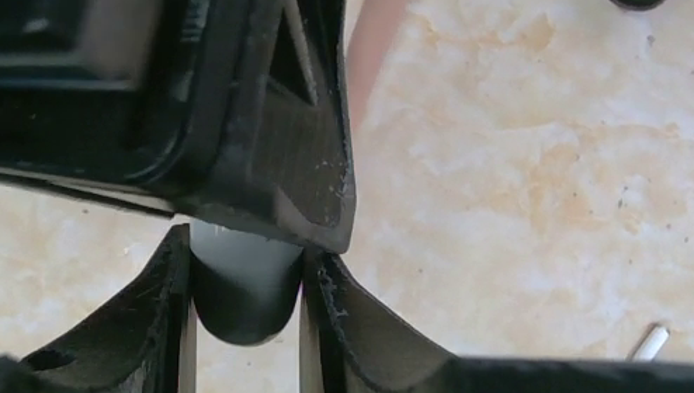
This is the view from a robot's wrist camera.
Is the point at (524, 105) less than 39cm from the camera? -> yes
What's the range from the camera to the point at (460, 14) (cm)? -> 29.6cm, roughly.
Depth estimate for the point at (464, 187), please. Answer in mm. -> The depth is 288mm.
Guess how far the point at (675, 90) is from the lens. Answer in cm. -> The camera is 31.2cm from the point at (675, 90).
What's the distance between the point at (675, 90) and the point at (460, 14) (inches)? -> Approximately 4.4in.
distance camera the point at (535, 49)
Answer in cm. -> 30.1cm or so.
